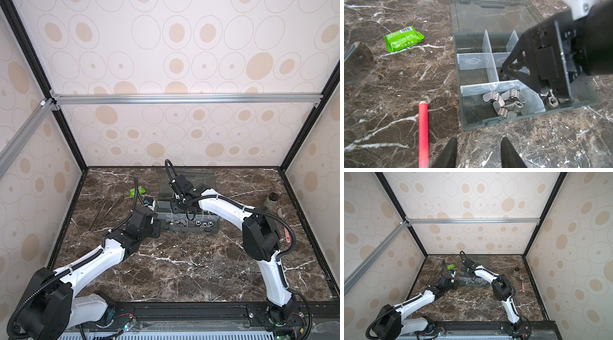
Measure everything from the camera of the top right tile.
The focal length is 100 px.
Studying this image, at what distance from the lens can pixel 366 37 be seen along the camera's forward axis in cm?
25.6

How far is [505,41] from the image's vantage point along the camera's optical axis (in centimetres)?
27.9

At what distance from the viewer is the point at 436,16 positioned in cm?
31.3

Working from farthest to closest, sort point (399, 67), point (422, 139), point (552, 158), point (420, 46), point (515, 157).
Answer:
1. point (420, 46)
2. point (399, 67)
3. point (552, 158)
4. point (422, 139)
5. point (515, 157)

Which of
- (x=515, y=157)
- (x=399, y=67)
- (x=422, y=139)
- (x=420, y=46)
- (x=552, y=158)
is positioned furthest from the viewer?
(x=420, y=46)

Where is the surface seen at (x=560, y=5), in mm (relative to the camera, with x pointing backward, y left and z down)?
(-437, -354, -316)

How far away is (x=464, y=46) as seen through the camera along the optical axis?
0.891 ft

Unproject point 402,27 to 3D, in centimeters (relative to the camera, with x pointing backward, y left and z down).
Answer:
(-28.2, 20.8, -14.6)

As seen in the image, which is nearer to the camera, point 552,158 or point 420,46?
point 552,158

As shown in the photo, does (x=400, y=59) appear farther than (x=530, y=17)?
No

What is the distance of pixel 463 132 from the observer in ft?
0.668

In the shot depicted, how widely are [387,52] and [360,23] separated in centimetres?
11.9

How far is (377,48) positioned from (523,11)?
0.473 m

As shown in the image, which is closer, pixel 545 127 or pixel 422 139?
pixel 422 139

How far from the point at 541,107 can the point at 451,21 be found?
0.319 meters

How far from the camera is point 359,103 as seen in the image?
0.652ft

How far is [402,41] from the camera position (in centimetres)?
24.5

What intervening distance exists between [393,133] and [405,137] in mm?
23

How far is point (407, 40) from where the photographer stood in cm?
24.9

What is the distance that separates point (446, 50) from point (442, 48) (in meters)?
0.012

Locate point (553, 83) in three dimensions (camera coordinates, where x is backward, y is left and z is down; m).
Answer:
(-0.091, -0.068, -0.001)

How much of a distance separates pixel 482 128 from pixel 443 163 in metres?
0.156

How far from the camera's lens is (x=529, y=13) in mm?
383
